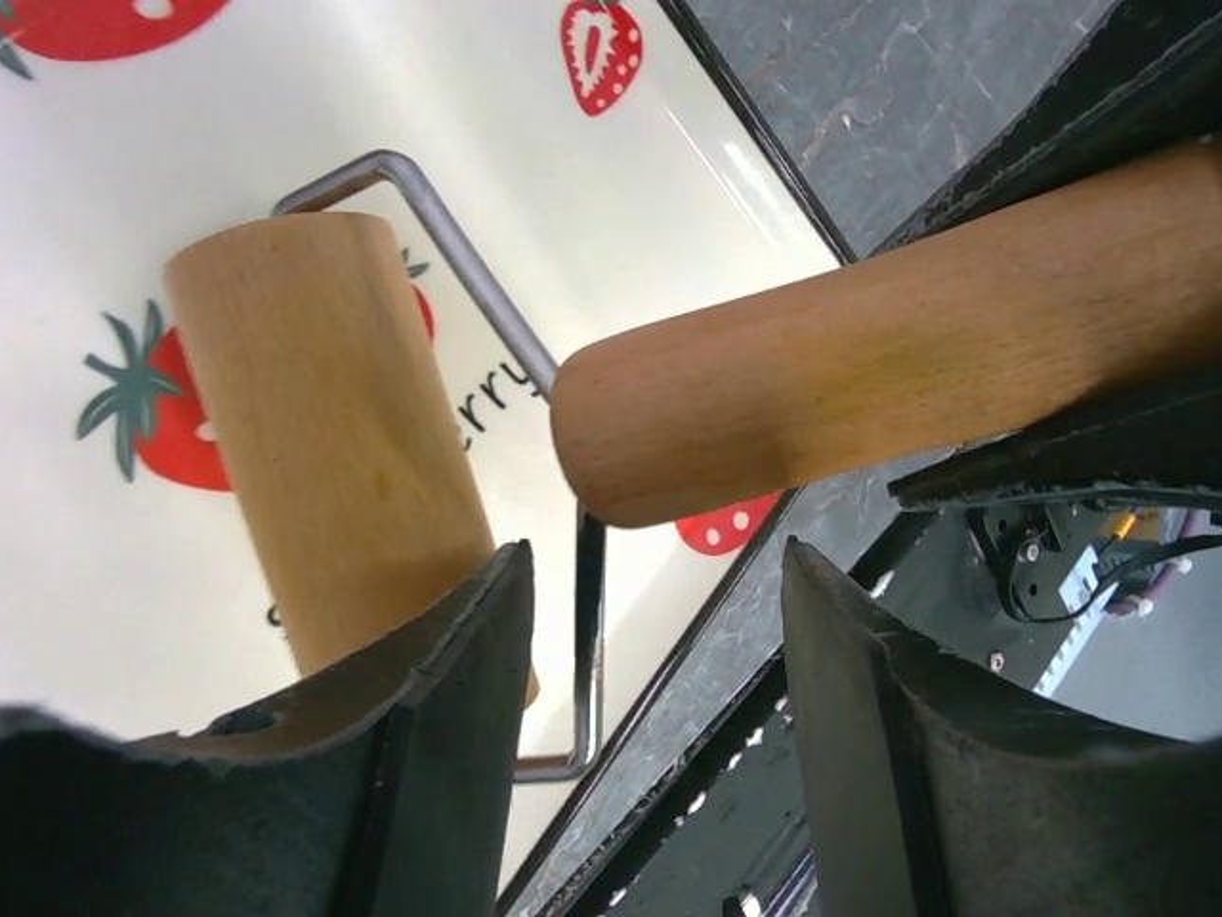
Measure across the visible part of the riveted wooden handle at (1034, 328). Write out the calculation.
True size ~ 2.4 cm
Opposite edges: (997, 213), (1060, 407)
Apparent size = sqrt((1060 - 997)**2 + (407 - 213)**2) = 204 px
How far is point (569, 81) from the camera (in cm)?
27.1
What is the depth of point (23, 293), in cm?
19.1
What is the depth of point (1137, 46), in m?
0.083
